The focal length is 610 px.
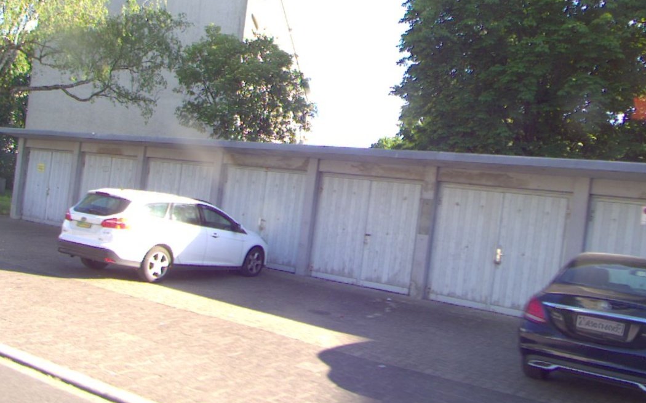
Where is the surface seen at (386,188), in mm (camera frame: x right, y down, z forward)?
(1329, -266, 12670)

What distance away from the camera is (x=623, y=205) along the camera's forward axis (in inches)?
402

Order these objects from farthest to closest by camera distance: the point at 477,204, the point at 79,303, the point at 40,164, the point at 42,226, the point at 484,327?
the point at 40,164, the point at 42,226, the point at 477,204, the point at 484,327, the point at 79,303

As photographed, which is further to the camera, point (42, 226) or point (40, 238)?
point (42, 226)

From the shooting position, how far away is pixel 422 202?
12206mm

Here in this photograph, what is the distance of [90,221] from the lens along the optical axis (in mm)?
10099

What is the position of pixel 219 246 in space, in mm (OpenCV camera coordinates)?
(-1978, 826, 11698)

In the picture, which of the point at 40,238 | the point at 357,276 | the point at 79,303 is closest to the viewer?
the point at 79,303

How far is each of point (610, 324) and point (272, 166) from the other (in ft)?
31.8

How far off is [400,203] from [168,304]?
5.53m

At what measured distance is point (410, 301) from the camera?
1163 centimetres

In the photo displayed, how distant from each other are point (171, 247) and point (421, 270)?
15.7 ft

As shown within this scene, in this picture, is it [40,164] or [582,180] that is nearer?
[582,180]

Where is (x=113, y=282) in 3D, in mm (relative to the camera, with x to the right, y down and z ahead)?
(-3453, 1287, 10070)

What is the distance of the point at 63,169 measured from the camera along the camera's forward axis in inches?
737

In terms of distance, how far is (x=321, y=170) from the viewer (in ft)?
44.2

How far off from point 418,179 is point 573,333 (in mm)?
6749

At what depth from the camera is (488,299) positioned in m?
11.3

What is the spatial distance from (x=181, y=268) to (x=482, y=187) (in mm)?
5806

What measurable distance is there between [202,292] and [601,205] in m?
7.00

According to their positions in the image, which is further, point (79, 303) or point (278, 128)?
point (278, 128)

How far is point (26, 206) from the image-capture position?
64.4 feet

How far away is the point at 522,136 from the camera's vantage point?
72.8 feet
